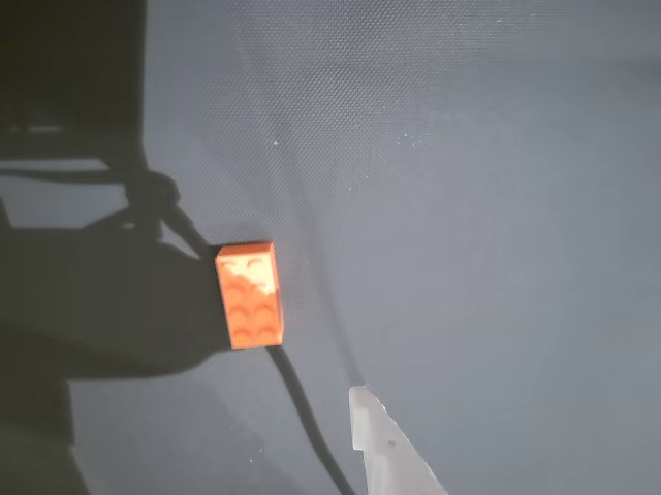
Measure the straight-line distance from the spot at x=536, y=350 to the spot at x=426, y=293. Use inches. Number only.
2
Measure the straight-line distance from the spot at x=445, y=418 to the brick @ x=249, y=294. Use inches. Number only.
4
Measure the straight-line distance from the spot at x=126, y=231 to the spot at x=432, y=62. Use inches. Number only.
4
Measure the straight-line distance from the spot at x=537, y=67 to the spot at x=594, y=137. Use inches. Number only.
1
